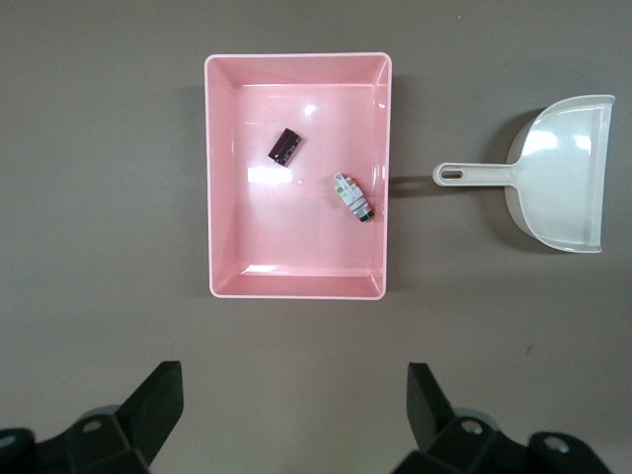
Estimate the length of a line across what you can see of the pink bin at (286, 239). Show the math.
Physical size ≈ 32.6 cm
Opposite edges: (298, 54), (298, 297)
Size in the image = 297 − 54 = 243 px
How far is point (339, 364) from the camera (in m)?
0.635
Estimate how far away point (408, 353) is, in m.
0.629
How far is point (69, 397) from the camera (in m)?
0.658
